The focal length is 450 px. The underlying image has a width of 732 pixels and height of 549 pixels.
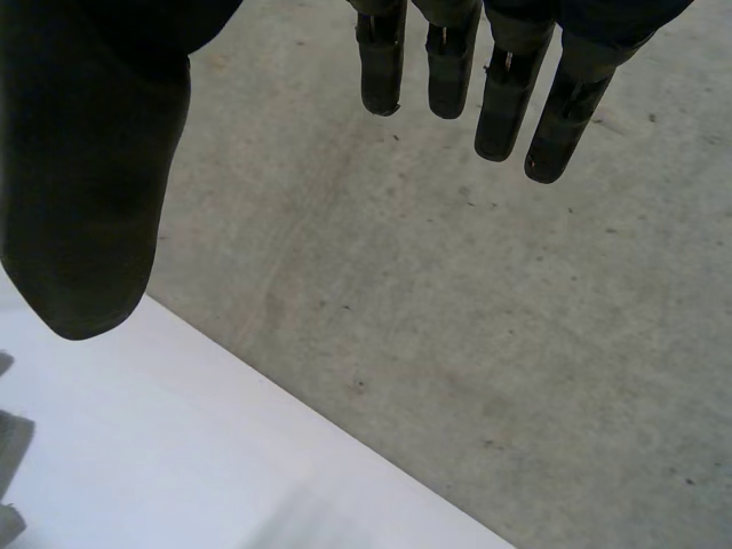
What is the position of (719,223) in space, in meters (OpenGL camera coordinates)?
(0.450, 0.059, -0.560)

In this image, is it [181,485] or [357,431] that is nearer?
[181,485]

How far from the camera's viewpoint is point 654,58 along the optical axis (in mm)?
576

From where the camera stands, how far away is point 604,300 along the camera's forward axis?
59.8 centimetres

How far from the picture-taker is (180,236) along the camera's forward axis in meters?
0.767

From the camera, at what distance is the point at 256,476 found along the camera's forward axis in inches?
20.62

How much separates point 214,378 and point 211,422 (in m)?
0.101

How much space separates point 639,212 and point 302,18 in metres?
0.567

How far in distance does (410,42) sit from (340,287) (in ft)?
1.237

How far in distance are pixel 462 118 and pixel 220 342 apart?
20.45 inches

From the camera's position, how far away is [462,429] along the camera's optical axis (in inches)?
25.69

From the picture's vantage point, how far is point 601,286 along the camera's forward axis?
23.57 inches

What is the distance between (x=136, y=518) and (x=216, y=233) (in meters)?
0.442

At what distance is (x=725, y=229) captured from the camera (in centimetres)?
55.9

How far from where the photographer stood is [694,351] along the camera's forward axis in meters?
0.570

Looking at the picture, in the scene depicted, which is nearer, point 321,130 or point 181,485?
point 181,485

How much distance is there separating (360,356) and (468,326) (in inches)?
6.61

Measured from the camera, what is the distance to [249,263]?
0.734 meters

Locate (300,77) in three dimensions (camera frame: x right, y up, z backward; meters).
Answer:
(-0.097, 0.303, -0.703)

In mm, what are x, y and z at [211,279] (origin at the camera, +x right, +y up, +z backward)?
(-253, -15, -754)
